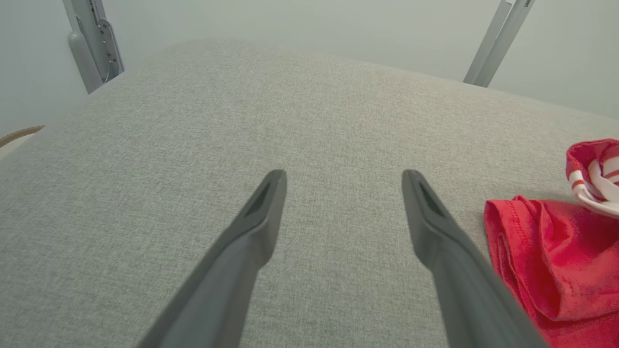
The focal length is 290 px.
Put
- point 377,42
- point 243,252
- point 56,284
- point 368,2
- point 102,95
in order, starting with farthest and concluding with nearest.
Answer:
point 377,42, point 368,2, point 102,95, point 56,284, point 243,252

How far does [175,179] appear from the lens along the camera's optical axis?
0.752 ft

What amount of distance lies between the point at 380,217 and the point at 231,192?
0.376ft

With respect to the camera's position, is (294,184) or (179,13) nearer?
(294,184)

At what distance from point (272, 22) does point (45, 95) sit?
517 mm

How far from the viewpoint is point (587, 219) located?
0.657 ft

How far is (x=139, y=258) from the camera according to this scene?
0.187 metres

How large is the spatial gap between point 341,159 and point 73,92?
75.3 centimetres

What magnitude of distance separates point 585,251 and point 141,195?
0.318 meters

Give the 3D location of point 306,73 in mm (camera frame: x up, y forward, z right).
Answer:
(133, 378, -4)

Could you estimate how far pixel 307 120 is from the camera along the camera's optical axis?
0.296 m

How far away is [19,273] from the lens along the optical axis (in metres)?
0.174

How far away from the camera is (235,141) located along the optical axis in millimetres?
264

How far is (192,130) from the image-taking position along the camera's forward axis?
0.271 metres

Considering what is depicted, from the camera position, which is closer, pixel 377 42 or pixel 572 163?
pixel 572 163

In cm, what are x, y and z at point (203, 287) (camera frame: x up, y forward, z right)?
(-2.5, 6.7, -2.3)

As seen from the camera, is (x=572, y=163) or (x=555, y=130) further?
(x=555, y=130)

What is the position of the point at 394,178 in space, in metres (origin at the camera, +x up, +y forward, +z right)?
(-0.004, 0.249, 0.075)

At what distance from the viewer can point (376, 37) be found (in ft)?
2.289

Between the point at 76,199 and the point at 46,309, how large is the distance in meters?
0.077

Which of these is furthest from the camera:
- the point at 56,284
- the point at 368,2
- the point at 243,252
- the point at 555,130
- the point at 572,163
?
the point at 368,2

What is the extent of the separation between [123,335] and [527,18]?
2.916ft

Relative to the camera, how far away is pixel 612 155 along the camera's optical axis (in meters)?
0.188
